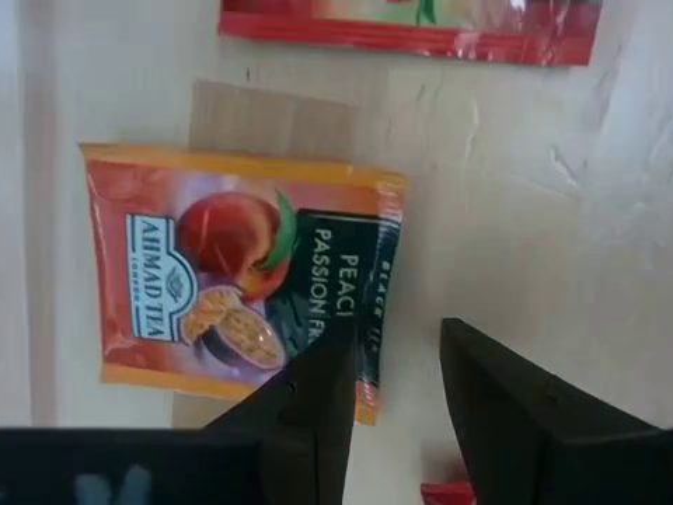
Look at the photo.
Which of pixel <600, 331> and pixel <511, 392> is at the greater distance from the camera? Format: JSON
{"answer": "pixel <600, 331>"}
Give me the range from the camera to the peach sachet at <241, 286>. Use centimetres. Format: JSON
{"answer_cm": 11.1}
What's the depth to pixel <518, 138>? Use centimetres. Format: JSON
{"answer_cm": 9.7}
